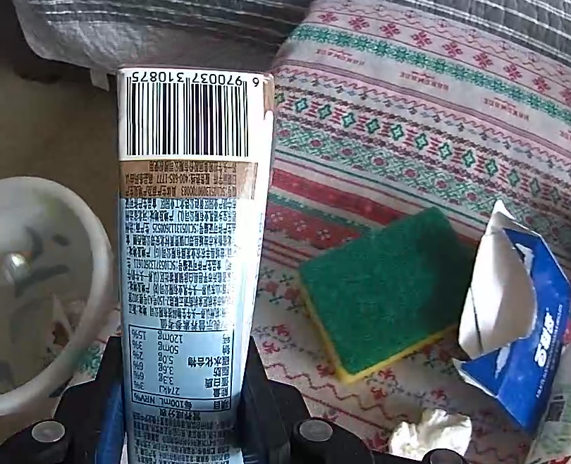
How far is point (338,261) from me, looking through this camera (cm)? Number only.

20.7

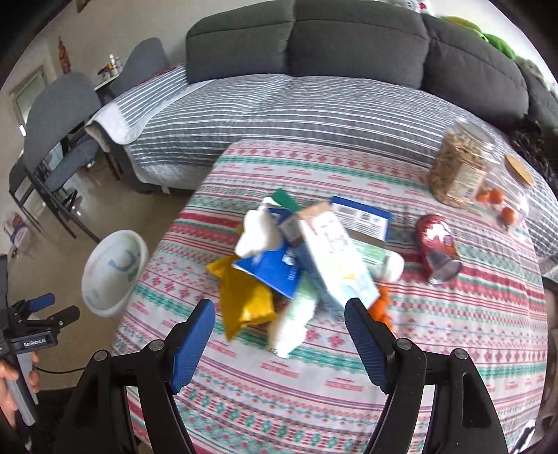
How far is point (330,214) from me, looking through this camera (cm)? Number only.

21.2

